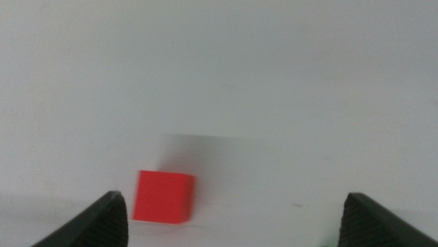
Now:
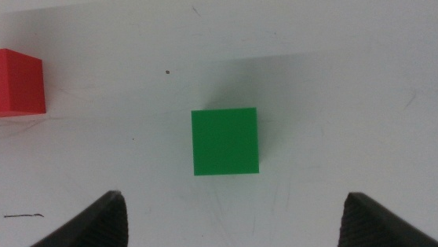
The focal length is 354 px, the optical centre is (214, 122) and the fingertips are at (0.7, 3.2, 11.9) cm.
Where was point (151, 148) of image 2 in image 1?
out of view
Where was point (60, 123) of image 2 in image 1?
[200, 231]
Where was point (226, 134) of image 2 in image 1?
out of view
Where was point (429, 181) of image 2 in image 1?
out of view
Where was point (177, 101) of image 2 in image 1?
[302, 231]
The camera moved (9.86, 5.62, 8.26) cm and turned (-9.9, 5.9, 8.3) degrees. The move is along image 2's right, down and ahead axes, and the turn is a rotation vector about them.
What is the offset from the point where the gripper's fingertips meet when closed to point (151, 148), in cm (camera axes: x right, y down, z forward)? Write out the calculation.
In image 1: out of view, so can't triangulate
Depth by eye ≈ 32.3 cm
Right of the camera = (x − centre x) × depth / focal length = (151 − 214) × 32.3 / 354 = -5.7 cm
Down from the camera = (y − centre y) × depth / focal length = (148 − 122) × 32.3 / 354 = 2.4 cm
Offset = (right, down, depth) − fingertips = (-5.7, 2.4, 32.3) − (0.7, 3.2, 11.9) = (-6.4, -0.8, 20.4) cm
Would the fingertips close on that exact spot? no
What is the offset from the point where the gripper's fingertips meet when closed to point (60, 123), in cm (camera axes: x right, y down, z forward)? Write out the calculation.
In image 1: (200, 231)
Lens distortion: small
Without the rotation = (200, 231) rotated by (9.9, -5.9, -8.3) degrees = (176, 171)
Parallax in x = 176 − 60 = 116 px
Pixels from centre = 176 − 214 = -38 px
Depth = (focal length × move right − pixels from centre × move ahead) / parallax = (354 × 9.86 − (-38) × 8.26) / 116 = (3490.44 − (-313.88)) / 116 = 3804.32 / 116 = 32.8 cm
Right of the camera ≈ -14.1 cm
Down from the camera ≈ 0.0 cm
Offset = (right, down, depth) − fingertips = (-14.1, 0.0, 32.8) − (0.7, 3.2, 11.9) = (-14.8, -3.2, 20.9) cm
Would the fingertips close on that exact spot? no
